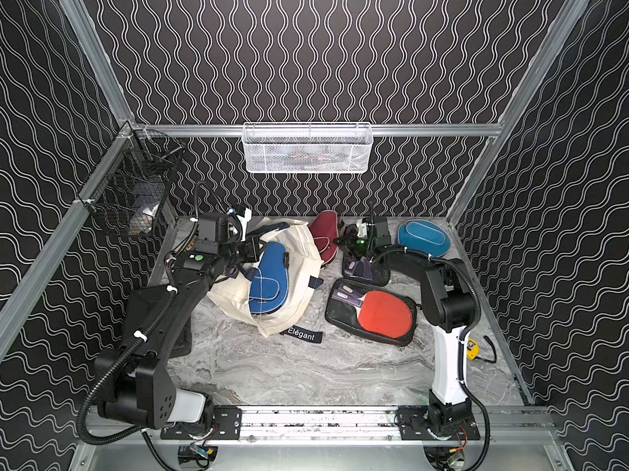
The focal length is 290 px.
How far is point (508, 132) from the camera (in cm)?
93.5
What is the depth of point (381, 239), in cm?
85.2
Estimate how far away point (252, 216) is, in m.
0.752
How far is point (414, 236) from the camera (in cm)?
111.9
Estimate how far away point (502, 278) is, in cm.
96.1
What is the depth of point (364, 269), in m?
1.050
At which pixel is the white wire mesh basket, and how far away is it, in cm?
(306, 147), 129.8 cm
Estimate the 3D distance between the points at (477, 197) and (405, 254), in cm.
58.8
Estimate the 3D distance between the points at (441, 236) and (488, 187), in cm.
23.2
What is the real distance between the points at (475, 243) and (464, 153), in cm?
33.6
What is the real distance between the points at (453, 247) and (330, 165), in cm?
60.7
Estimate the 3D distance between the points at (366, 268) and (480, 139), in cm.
58.3
